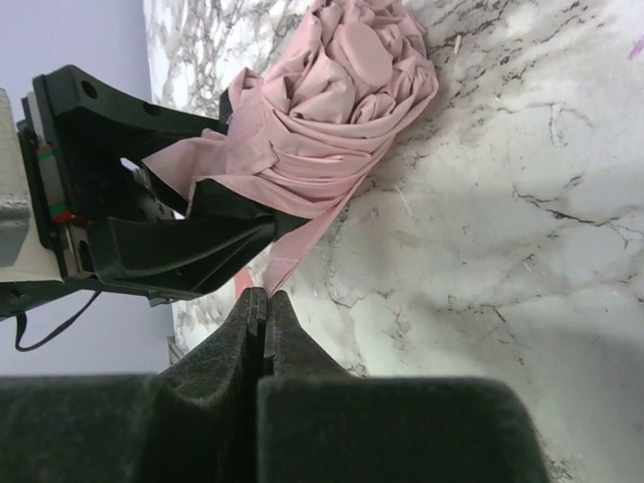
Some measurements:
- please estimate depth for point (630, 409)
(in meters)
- Point (630, 409) sits about 0.116 meters away.
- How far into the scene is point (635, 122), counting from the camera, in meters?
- Close to 0.109 meters.
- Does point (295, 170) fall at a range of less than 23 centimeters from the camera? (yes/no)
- yes
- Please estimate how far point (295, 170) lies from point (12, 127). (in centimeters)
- Somewhere around 9.0 centimeters.
